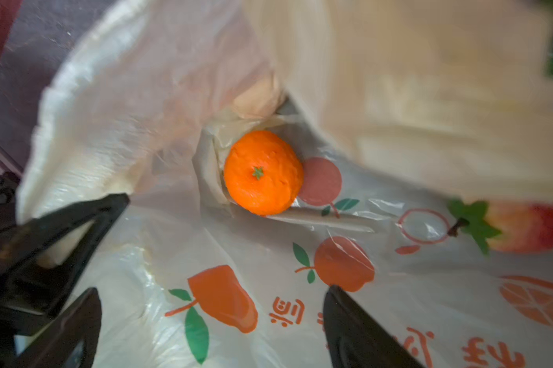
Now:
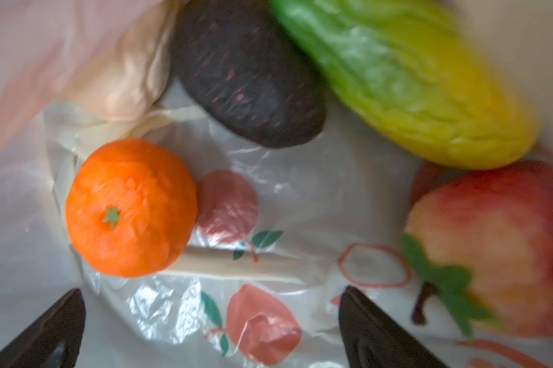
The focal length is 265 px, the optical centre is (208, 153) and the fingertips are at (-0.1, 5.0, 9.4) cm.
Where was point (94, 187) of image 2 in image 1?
[248, 155]
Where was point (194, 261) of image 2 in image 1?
[294, 211]
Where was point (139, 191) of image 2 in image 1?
[277, 159]
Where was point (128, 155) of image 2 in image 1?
[269, 138]
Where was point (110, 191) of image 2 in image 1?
[258, 157]
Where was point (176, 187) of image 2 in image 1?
[296, 160]
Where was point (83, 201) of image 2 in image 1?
[240, 162]
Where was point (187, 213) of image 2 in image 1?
[299, 177]
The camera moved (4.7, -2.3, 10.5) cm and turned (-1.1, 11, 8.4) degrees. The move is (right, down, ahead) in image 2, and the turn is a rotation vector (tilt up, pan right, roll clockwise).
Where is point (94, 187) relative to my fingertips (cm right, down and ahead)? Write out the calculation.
Same point in image 1: (248, 155)
Lens distortion: small
Corrected for the turn = (248, 155) rotated by (1.1, -11, -8.4) degrees = (196, 148)
Disparity in x = 196 - 94 = 102 px
Pixels from centre = 196 - 208 = -12 px
Depth = (focal length * move right - pixels from centre * move ahead) / disparity = (265 * 4.7 - (-12) * 10.5) / 102 = (1245.5 - (-126)) / 102 = 1371.5 / 102 = 13.4 cm
Right of the camera = (x - centre x) * depth / focal length = (94 - 208) * 13.4 / 265 = -5.8 cm
Down from the camera = (y - centre y) * depth / focal length = (187 - 153) * 13.4 / 265 = 1.7 cm
From the fingertips = (right, down, depth) - fingertips = (-5.8, 1.7, 13.4) - (-0.1, 5.0, 9.4) = (-5.7, -3.3, 4.0) cm
Is that point where the fingertips would close? no
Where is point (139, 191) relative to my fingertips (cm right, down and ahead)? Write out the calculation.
Same point in image 1: (277, 159)
Lens distortion: small
Corrected for the turn = (277, 159) rotated by (1.1, -11, -8.4) degrees = (225, 148)
Disparity in x = 225 - 139 = 86 px
Pixels from centre = 225 - 208 = 17 px
Depth = (focal length * move right - pixels from centre * move ahead) / disparity = (265 * 4.7 - 17 * 10.5) / 86 = (1245.5 - 178.5) / 86 = 1067 / 86 = 12.4 cm
Right of the camera = (x - centre x) * depth / focal length = (139 - 208) * 12.4 / 265 = -3.2 cm
Down from the camera = (y - centre y) * depth / focal length = (191 - 153) * 12.4 / 265 = 1.8 cm
From the fingertips = (right, down, depth) - fingertips = (-3.2, 1.8, 12.4) - (-0.1, 5.0, 9.4) = (-3.1, -3.2, 3.0) cm
Is that point where the fingertips would close? no
